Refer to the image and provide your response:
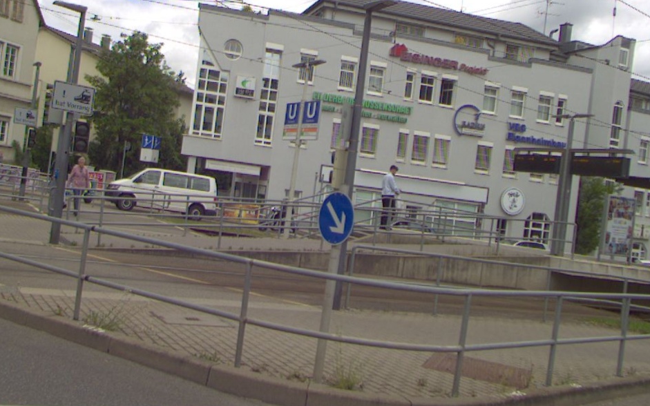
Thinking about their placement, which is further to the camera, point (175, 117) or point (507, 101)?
point (175, 117)

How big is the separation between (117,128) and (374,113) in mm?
17260

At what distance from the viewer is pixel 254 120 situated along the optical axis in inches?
1384

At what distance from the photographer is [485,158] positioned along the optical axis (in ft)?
130

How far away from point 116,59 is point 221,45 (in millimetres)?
12758

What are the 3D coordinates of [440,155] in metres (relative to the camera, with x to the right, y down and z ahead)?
(6.29, -2.58, 38.61)

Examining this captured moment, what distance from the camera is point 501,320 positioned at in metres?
11.2

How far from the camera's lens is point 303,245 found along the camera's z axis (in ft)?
50.7

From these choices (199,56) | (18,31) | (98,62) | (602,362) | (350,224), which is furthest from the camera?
(98,62)

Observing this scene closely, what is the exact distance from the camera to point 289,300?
10112mm

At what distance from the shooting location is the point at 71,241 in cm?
1262

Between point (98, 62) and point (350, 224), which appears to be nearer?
point (350, 224)

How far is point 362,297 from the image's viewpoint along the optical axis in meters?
11.6

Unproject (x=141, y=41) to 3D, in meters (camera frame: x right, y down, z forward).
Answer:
(-12.38, -10.51, 44.57)

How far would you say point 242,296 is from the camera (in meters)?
9.65

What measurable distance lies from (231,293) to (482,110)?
104 feet

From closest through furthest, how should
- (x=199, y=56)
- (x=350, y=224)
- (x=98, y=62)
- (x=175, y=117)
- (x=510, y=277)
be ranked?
1. (x=350, y=224)
2. (x=510, y=277)
3. (x=199, y=56)
4. (x=98, y=62)
5. (x=175, y=117)

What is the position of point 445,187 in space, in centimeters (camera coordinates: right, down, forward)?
(656, -84, 3869)

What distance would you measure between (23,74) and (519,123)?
2877 cm

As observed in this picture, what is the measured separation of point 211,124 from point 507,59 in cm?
1728

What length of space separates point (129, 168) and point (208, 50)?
1382 centimetres

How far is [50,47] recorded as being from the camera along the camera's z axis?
49.3m

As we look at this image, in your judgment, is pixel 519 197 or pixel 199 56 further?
pixel 519 197
